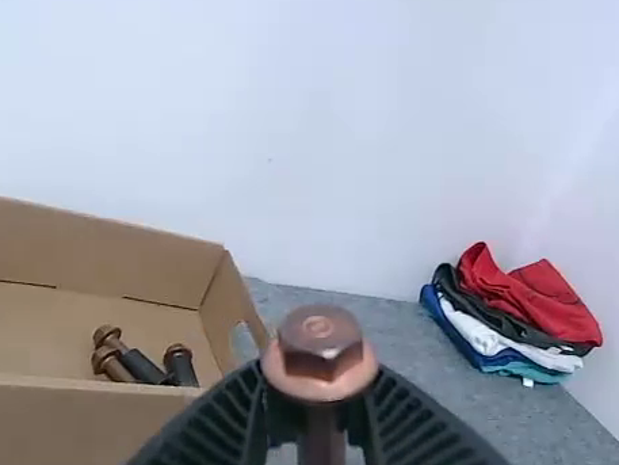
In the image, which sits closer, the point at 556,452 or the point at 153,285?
the point at 153,285

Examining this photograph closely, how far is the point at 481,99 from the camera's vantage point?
0.66 meters

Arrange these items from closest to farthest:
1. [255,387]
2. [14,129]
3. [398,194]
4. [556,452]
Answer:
[255,387] < [14,129] < [556,452] < [398,194]

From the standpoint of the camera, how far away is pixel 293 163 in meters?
0.60

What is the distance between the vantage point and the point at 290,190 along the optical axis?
0.61 m

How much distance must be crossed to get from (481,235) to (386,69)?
0.934 ft

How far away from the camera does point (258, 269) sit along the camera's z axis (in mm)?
641

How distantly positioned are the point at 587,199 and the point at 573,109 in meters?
0.12

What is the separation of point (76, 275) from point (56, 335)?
2.36 inches

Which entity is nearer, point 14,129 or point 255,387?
point 255,387

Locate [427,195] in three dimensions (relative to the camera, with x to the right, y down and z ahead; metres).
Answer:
(0.135, -0.042, 0.697)

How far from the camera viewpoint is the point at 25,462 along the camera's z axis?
319mm

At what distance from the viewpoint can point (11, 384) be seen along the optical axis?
0.29 m

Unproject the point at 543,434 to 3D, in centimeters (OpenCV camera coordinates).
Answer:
(24.5, 21.1, 61.8)

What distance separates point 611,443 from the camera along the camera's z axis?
66.7 cm

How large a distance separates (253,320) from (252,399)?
35.1 centimetres

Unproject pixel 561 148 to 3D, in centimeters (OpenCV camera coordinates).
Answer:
(31.8, -10.6, 75.9)

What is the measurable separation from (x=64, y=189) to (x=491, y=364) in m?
0.47

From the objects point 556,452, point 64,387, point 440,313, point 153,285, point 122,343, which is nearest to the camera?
point 64,387

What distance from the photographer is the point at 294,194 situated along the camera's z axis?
615 mm

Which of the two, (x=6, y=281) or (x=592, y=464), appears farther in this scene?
(x=592, y=464)

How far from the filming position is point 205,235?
59.2cm

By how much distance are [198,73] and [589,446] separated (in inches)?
21.60
